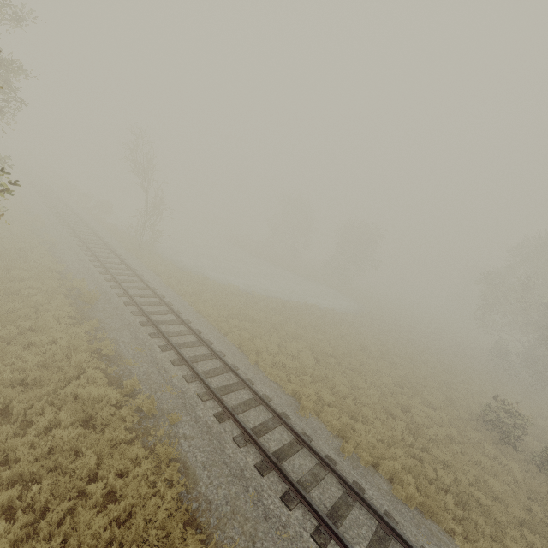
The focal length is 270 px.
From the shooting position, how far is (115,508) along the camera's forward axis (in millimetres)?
5961

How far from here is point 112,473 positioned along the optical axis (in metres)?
6.49

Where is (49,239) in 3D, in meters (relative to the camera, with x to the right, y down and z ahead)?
(-15.09, -2.33, 18.39)

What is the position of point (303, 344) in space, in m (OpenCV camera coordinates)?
(1.85, 4.42, 17.12)

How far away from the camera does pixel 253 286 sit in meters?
28.0

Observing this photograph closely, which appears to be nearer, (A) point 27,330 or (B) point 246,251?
(A) point 27,330

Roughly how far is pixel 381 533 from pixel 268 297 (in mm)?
19809

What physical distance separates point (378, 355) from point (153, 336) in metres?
15.9

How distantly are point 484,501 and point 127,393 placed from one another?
1278cm

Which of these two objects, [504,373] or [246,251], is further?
[246,251]

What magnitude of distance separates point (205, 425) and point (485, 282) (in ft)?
112

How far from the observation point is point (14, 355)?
873cm

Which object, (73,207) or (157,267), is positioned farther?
(73,207)

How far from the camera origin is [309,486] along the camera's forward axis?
745 centimetres

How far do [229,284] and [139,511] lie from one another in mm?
18459

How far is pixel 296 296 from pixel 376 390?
53.6ft

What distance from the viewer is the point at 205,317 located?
16328mm

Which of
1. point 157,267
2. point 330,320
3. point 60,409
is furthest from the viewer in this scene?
point 330,320

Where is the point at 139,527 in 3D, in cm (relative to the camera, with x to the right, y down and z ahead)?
(-270, 509, 549)

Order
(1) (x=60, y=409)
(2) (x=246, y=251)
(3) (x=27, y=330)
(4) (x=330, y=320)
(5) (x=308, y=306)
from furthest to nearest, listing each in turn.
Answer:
(2) (x=246, y=251)
(5) (x=308, y=306)
(4) (x=330, y=320)
(3) (x=27, y=330)
(1) (x=60, y=409)

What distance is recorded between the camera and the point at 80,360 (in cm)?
904
